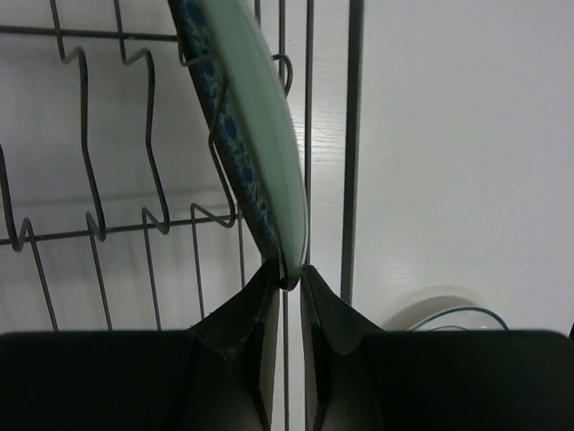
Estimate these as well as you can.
(1) Estimate, in the real 3D scene, the distance from the spot at (427, 199) to the spot located at (256, 117). Answer in cm. No need to be exact. Spell it out.
Solution: Twenty-four centimetres.
(2) The spot at (427, 199) and the spot located at (256, 117): which of them is farther from the lens?
Solution: The spot at (427, 199).
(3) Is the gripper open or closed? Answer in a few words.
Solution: Nearly closed, at the plate's edge
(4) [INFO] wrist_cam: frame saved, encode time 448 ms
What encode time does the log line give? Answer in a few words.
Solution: 448 ms
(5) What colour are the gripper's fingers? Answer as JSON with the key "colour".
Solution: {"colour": "black"}
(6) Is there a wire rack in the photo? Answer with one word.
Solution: Yes
